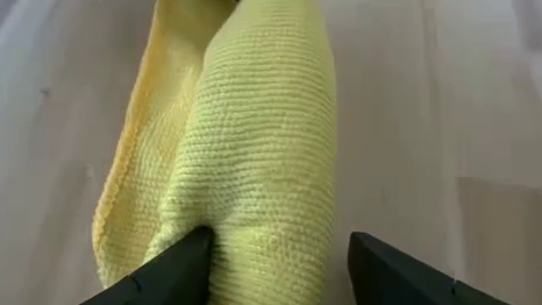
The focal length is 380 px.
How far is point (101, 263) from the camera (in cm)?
11.5
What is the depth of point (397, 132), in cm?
14.9
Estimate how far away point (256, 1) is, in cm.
12.8
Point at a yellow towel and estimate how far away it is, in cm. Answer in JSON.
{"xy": [222, 165], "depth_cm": 10.8}
